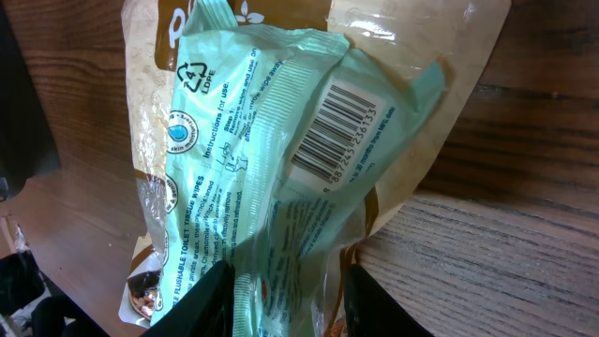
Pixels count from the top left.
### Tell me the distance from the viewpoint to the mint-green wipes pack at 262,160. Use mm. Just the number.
84

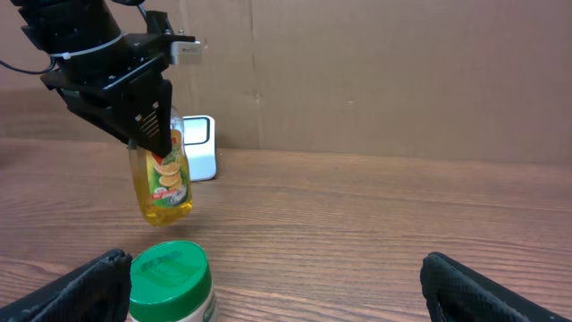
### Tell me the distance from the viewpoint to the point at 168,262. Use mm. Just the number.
238

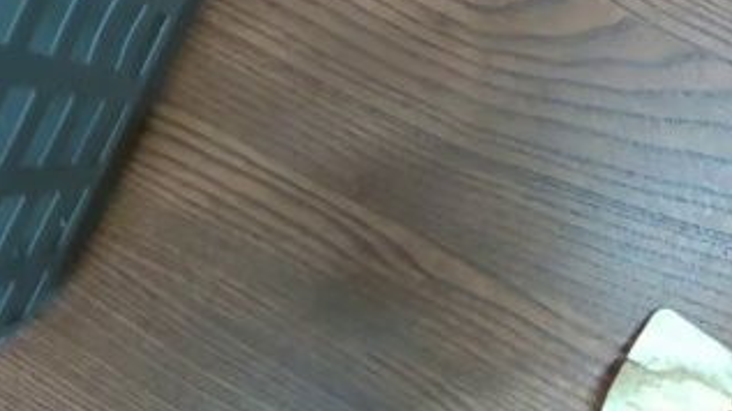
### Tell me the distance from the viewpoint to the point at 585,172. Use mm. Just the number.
307

